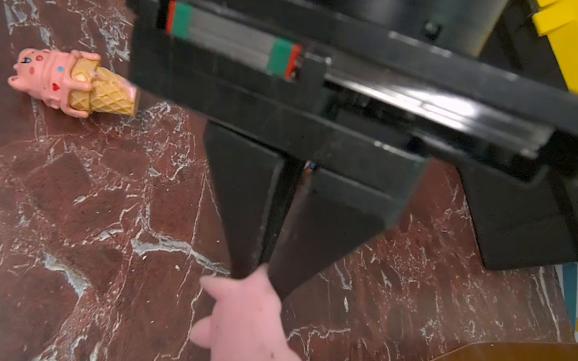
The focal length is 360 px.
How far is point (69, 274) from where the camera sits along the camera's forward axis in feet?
0.646

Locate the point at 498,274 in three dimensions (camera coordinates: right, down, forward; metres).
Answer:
(0.248, 0.107, 0.464)

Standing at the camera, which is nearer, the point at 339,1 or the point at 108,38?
the point at 339,1

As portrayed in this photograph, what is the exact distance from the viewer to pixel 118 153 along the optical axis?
0.777 feet

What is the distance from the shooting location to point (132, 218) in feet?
0.750

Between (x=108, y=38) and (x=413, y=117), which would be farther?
(x=108, y=38)

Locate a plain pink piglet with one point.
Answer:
[248, 337]

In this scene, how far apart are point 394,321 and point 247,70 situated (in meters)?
0.316

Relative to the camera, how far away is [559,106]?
69 millimetres

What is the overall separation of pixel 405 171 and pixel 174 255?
196mm

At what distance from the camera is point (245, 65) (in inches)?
3.04

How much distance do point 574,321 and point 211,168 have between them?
2.074ft

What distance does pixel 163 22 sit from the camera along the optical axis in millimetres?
80

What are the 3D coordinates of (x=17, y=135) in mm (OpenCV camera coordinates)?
(-169, -26, 203)

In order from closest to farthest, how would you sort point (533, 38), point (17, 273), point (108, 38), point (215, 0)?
point (215, 0), point (17, 273), point (108, 38), point (533, 38)

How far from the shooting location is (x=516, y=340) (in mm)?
442

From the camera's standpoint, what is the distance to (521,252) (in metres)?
0.416

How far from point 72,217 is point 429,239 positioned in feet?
1.149
